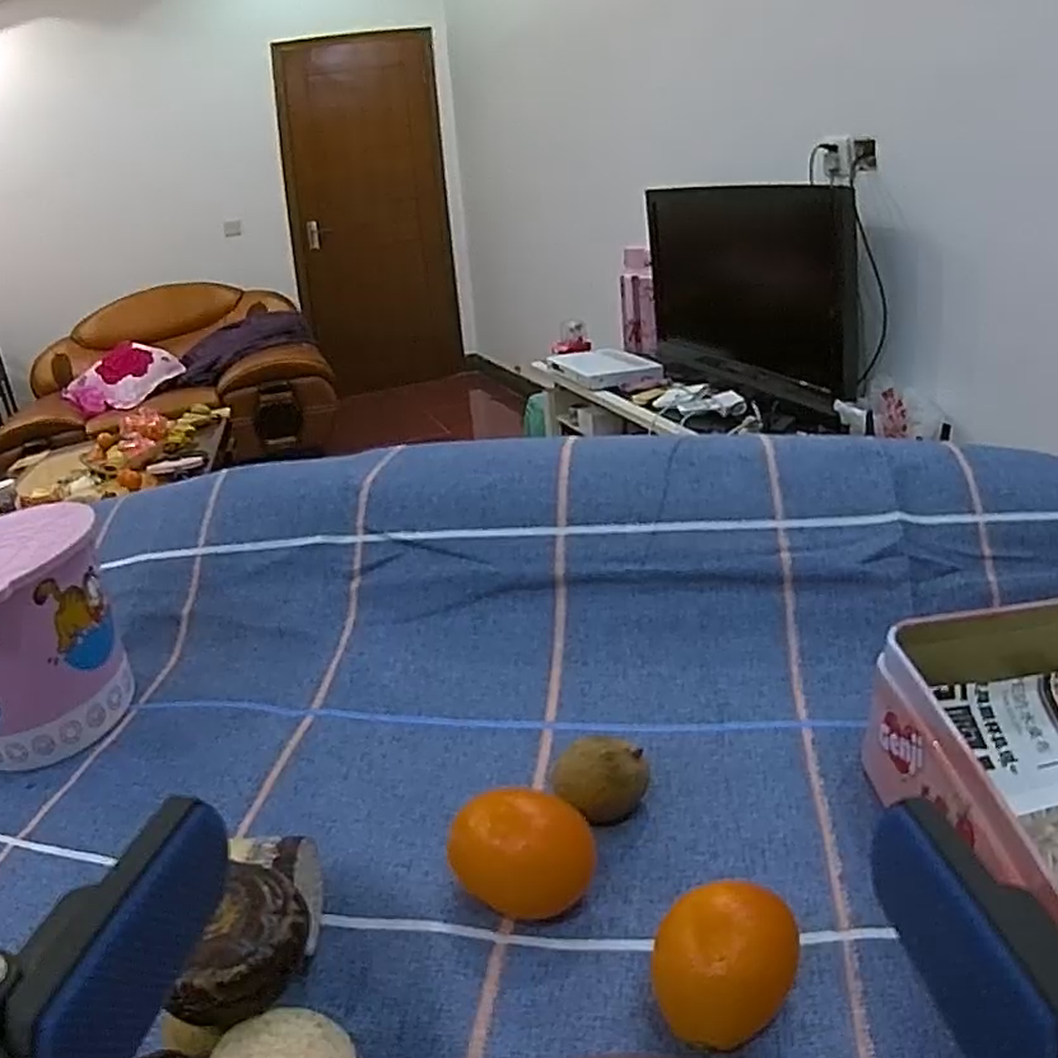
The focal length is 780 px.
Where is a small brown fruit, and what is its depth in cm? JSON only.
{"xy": [601, 772], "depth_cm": 22.1}
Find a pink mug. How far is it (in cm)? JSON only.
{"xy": [7, 616], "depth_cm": 23.6}
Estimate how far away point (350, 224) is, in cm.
381.4
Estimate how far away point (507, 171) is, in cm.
328.0
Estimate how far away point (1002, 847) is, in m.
0.146
